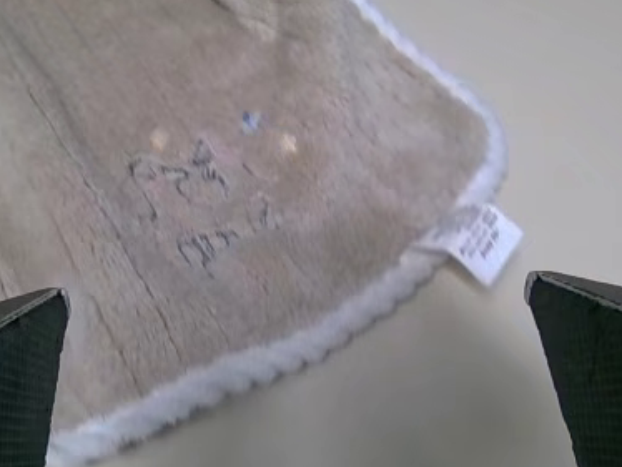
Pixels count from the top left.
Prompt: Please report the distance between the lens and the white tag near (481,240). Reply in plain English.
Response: The distance between the lens and the white tag near (481,240) is 19.7 cm.

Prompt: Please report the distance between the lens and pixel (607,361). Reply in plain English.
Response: The distance between the lens and pixel (607,361) is 8.6 cm.

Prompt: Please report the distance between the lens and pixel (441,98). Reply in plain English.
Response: The distance between the lens and pixel (441,98) is 23.8 cm.

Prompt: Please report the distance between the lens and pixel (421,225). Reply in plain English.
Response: The distance between the lens and pixel (421,225) is 19.7 cm.

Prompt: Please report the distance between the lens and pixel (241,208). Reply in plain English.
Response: The distance between the lens and pixel (241,208) is 18.8 cm.

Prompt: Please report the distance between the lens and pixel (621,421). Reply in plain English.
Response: The distance between the lens and pixel (621,421) is 8.2 cm.

